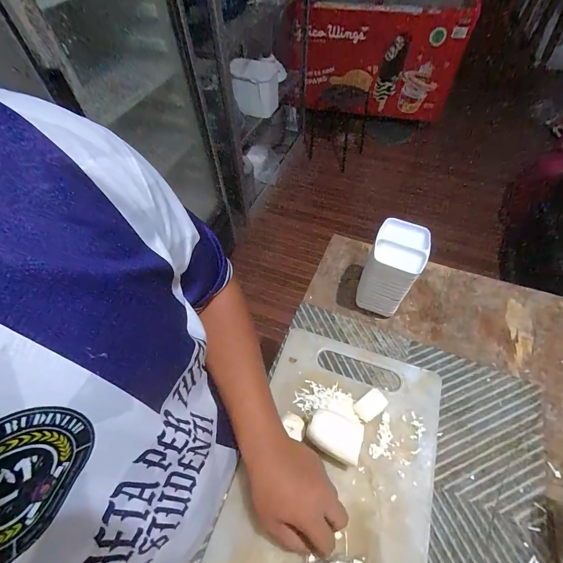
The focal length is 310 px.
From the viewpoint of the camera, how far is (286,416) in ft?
1.45

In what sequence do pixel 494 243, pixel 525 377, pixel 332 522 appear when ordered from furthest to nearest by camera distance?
pixel 494 243 > pixel 525 377 > pixel 332 522

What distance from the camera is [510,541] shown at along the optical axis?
378 mm

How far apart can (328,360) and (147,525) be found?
1.075ft

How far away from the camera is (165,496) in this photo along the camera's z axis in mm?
270

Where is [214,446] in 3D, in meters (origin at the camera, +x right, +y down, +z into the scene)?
(-0.073, 0.181, 0.340)

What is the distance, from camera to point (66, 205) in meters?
0.22

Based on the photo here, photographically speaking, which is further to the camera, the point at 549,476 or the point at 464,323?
the point at 464,323

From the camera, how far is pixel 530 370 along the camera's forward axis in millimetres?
505

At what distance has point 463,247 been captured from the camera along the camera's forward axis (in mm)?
1285

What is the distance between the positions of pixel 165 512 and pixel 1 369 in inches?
7.95

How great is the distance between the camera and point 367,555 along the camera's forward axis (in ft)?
1.21

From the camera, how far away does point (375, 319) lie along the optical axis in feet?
1.84

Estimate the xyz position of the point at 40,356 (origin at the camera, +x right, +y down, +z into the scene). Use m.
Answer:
(-0.126, 0.039, 0.162)

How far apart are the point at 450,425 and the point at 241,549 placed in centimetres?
32.6

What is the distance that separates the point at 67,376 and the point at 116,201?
0.12 m

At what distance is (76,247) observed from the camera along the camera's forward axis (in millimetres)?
232

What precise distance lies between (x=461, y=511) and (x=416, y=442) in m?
0.09

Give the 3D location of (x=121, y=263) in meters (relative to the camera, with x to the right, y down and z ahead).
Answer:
(-0.126, -0.014, 0.245)

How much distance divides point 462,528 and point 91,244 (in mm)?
520

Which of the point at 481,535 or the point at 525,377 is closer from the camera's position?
the point at 481,535

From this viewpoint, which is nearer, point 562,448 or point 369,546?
point 369,546

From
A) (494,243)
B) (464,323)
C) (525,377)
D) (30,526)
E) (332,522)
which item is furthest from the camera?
(494,243)
